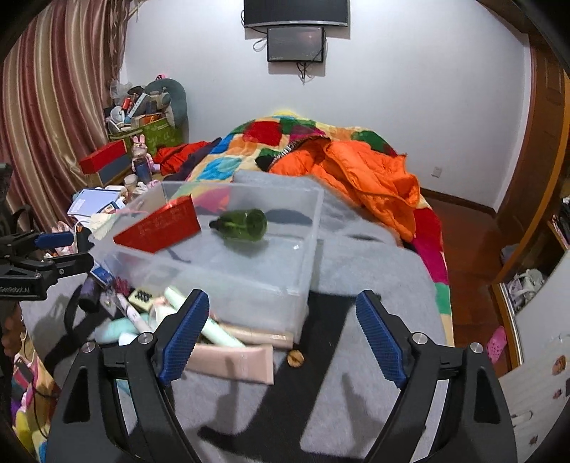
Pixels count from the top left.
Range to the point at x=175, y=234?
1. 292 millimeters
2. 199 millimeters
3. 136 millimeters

1

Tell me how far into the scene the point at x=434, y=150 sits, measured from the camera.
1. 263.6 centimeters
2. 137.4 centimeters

2

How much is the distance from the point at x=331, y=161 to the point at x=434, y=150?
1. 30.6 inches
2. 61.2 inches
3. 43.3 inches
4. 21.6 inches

2

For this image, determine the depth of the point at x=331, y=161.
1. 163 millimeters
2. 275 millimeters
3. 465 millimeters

3

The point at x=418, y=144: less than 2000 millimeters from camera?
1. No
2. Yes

2

